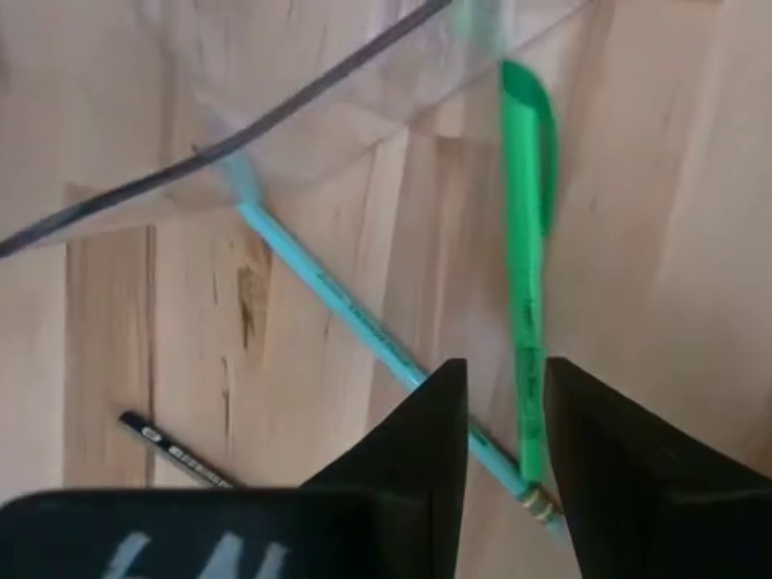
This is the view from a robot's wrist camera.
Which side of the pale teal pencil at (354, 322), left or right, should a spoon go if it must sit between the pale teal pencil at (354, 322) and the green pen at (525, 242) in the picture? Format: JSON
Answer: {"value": "right"}
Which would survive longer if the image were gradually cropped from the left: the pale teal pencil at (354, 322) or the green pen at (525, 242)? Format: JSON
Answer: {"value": "the green pen"}
